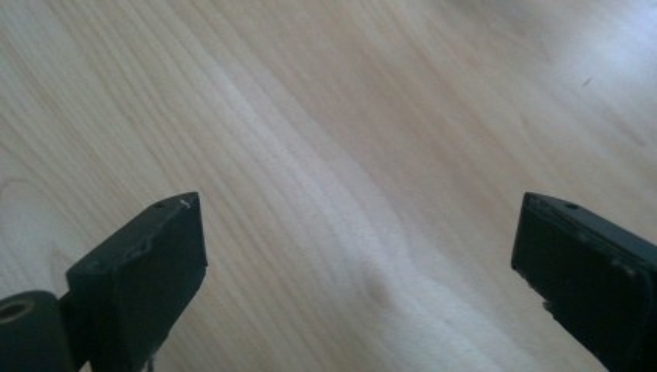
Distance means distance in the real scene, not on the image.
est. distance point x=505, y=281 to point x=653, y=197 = 4.2 inches.
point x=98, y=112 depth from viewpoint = 6.6 inches.
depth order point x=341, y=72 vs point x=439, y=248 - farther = Point x=341, y=72.
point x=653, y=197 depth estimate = 7.4 inches.
